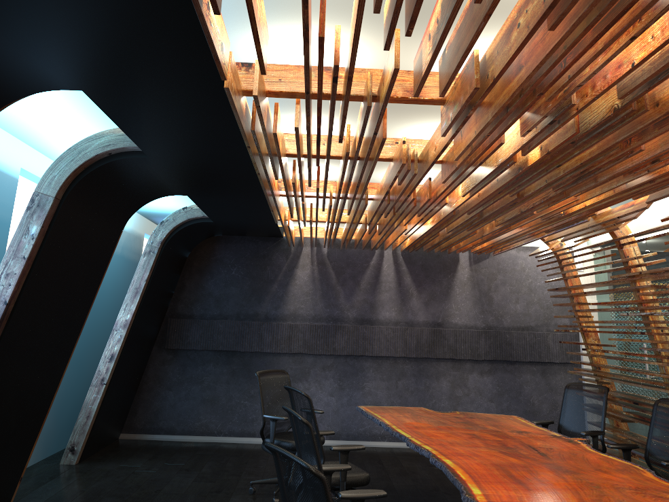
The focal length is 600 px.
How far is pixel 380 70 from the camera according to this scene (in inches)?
138

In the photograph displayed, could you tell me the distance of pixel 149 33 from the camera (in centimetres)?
266

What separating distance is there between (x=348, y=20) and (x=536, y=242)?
9509 mm

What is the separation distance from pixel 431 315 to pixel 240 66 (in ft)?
22.6

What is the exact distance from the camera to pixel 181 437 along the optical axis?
9.33 meters

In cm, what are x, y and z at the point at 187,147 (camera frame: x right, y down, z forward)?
(-113, -79, 454)

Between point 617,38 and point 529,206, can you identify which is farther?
point 529,206

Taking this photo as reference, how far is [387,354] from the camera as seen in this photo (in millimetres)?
9554

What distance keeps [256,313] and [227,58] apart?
276 inches

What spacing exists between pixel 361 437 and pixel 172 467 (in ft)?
9.65

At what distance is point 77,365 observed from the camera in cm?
868

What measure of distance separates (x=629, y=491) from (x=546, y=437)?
186 cm

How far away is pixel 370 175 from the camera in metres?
4.70

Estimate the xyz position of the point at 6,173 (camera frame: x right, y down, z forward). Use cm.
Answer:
(-343, -81, 619)

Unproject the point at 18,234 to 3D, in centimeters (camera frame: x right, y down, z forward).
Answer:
(-245, -13, 467)

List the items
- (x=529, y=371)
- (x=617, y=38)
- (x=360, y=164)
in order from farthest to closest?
(x=529, y=371) > (x=360, y=164) > (x=617, y=38)

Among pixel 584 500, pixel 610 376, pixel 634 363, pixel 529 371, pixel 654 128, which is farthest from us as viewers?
pixel 529 371

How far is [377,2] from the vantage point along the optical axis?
6.84 ft

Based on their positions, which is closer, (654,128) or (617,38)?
(617,38)

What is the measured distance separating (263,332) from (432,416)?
136 inches

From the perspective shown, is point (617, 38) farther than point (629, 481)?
No

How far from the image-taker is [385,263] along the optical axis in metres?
9.74

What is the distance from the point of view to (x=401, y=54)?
3.92m
